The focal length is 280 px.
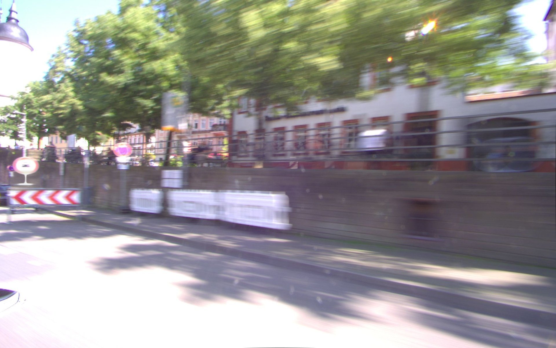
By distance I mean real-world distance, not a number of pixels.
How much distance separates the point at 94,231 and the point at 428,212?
921 cm

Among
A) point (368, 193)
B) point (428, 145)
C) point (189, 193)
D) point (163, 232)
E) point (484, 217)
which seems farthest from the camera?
point (189, 193)

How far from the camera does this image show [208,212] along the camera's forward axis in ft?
29.9

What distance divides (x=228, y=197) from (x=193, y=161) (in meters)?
3.17

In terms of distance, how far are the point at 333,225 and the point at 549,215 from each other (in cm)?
376

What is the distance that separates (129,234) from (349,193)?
6438 mm

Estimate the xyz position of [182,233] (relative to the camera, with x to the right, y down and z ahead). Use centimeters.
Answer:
(-259, 139, 765)

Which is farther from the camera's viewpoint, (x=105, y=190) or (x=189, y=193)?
(x=105, y=190)

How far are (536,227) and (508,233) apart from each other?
0.37 m

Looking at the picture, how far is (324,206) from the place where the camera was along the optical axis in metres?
6.89

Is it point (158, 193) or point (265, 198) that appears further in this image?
point (158, 193)

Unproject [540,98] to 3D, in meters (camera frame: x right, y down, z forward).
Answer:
(13.27, -3.92, 14.38)

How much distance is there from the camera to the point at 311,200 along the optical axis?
711cm

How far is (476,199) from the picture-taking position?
199 inches

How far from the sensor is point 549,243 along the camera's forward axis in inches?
175

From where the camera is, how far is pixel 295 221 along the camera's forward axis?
24.2 feet

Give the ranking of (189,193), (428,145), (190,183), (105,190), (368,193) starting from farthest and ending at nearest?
(105,190)
(190,183)
(189,193)
(428,145)
(368,193)

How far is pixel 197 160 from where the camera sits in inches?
424

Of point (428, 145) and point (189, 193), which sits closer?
point (428, 145)

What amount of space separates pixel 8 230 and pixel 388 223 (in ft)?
36.1

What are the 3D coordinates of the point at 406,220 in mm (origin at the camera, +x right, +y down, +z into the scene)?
(2588, 796, 5734)

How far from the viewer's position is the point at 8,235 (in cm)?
810

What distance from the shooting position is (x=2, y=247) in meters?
6.44
